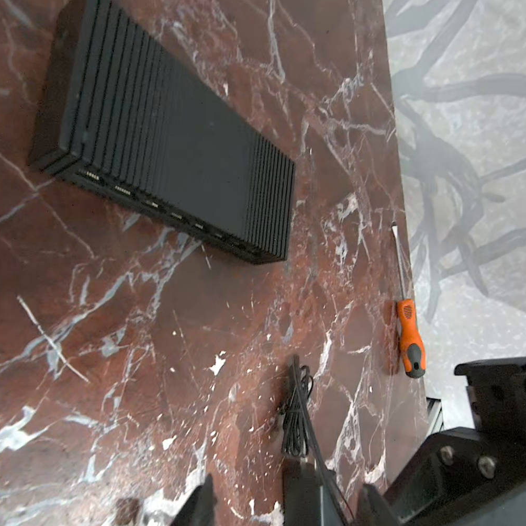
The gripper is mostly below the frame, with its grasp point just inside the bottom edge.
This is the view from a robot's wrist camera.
the orange screwdriver lateral offset from the gripper axis	right 17.3 cm
TCP to the orange screwdriver along tool axis	33.4 cm
